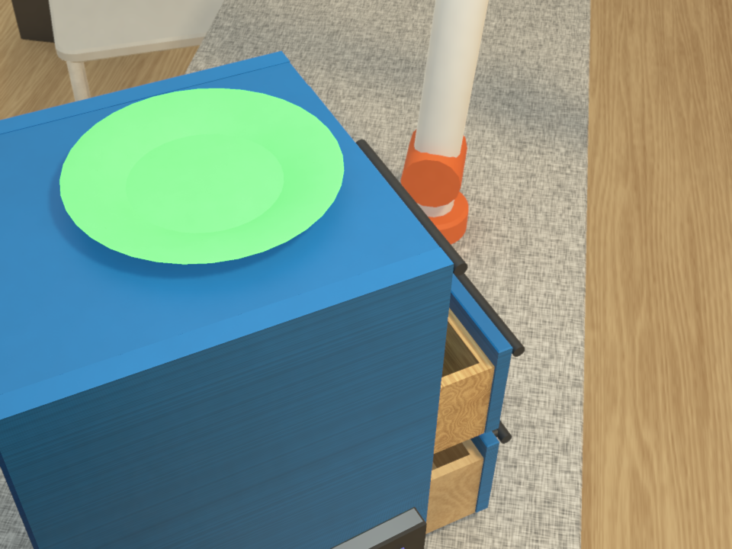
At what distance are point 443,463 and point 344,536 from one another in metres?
0.17

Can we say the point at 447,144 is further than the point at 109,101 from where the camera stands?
Yes

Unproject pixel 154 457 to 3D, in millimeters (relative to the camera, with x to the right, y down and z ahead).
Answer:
(-122, 106, 581)

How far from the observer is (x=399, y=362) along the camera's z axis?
24.88 inches

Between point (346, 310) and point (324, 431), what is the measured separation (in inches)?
4.16

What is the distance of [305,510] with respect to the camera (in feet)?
2.28

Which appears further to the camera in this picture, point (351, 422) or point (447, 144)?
point (447, 144)

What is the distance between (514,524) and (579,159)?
21.40 inches

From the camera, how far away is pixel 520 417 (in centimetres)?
97.0

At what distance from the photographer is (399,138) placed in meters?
1.29

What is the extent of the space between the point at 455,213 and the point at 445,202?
41 mm

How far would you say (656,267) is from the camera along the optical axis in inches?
90.75

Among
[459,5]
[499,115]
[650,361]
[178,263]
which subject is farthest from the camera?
[650,361]

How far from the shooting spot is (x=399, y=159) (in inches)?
49.51

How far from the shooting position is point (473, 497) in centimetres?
85.6

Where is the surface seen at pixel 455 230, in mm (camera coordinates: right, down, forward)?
(101, -49, 1129)

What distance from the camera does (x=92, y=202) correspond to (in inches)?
24.02
